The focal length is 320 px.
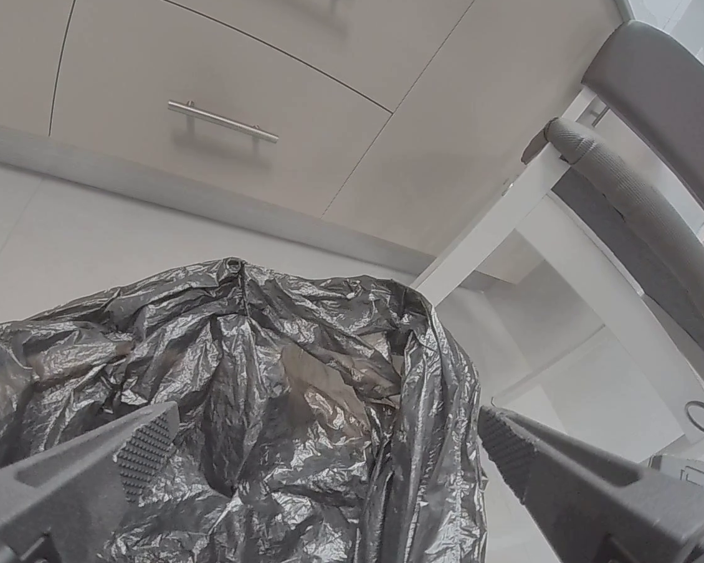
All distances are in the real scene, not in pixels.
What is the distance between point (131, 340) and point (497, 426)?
5.19 inches

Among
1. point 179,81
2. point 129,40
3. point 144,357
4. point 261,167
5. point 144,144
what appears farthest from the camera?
point 261,167

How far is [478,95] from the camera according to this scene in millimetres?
466

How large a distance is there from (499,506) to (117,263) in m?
0.76

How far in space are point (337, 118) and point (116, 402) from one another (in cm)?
44.3

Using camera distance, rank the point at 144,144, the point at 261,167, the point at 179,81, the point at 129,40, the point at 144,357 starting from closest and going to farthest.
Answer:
the point at 144,357 → the point at 129,40 → the point at 179,81 → the point at 144,144 → the point at 261,167

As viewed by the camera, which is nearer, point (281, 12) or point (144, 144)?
point (281, 12)

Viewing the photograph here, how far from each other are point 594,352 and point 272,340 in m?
1.02

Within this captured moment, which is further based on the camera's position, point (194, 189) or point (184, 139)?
point (194, 189)

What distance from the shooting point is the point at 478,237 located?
272 mm

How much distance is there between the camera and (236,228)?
593 millimetres

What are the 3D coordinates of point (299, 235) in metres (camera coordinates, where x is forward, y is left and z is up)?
(0.660, 0.108, 0.095)

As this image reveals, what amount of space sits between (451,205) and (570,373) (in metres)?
0.65

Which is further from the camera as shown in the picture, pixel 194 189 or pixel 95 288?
pixel 194 189

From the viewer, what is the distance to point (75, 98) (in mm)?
278

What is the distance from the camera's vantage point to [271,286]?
0.14 metres

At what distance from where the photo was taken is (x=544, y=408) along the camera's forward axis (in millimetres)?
834

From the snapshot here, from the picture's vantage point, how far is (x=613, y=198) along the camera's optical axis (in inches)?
7.82

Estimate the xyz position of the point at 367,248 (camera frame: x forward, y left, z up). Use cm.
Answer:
(75.0, -3.6, 7.6)

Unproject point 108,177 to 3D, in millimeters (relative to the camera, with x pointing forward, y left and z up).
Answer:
(426, 399, 167)

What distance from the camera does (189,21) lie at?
10.61 inches

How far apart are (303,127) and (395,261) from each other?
0.46 m

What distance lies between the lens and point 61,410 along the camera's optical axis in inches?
3.26
